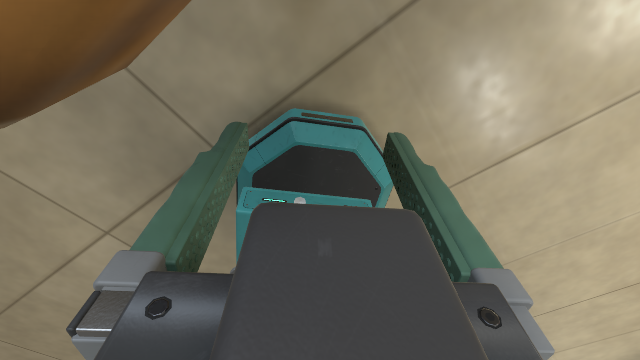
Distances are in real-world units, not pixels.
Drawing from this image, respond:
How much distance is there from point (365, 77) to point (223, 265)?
3.150ft

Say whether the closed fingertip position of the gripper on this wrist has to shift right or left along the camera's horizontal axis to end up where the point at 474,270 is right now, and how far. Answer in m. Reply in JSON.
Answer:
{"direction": "right", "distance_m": 0.046}

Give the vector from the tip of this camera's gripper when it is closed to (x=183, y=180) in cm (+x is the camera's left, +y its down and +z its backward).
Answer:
(5.1, 2.4, 5.9)

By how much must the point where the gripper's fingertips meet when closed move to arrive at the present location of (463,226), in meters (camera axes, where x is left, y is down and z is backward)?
(-0.051, 0.040, 0.069)

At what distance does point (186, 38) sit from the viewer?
70.3 centimetres

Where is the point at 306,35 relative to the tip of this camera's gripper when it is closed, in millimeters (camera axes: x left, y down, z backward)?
(33, -340, -542)

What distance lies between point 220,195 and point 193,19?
2.418 feet

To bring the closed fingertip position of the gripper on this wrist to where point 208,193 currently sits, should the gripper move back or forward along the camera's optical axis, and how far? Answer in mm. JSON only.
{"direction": "back", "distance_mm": 64}

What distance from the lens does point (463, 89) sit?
0.806 m

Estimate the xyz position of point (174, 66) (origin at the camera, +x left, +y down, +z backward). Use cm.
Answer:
(38.2, -29.8, -74.0)

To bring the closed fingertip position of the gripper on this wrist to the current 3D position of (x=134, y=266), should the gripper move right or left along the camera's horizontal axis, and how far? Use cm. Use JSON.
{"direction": "left", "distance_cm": 4.5}

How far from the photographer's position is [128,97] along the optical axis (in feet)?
2.567

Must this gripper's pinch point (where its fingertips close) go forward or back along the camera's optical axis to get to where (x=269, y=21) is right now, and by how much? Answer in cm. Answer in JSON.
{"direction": "forward", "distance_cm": 52.1}

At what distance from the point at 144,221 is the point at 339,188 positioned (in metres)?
0.769

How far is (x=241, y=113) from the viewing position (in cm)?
82.2

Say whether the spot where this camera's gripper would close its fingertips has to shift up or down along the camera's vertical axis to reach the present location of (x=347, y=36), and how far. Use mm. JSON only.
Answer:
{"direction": "up", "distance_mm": 340}

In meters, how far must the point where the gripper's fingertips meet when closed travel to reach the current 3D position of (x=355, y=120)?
0.625

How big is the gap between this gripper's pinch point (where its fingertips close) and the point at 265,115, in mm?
701

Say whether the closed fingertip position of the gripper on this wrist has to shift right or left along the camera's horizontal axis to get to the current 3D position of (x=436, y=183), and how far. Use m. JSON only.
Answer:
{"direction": "right", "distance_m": 0.051}

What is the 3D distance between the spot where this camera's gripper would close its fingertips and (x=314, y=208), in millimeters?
120
